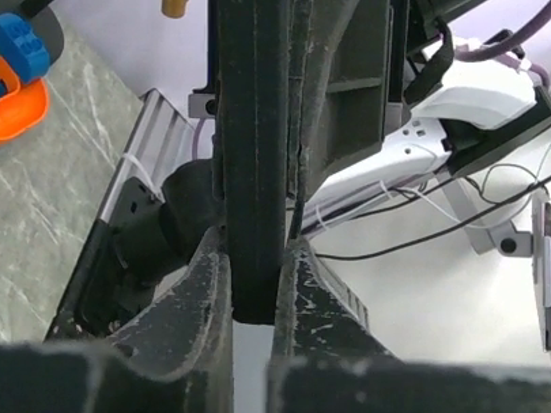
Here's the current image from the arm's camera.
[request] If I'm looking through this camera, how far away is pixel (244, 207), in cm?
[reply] 11.5cm
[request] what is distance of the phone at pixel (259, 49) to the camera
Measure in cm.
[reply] 10.2cm
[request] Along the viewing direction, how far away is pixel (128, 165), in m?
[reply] 0.652m
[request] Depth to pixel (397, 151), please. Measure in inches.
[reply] 21.0in
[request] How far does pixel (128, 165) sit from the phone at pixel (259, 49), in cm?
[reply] 57.2cm
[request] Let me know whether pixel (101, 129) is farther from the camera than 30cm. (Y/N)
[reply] Y
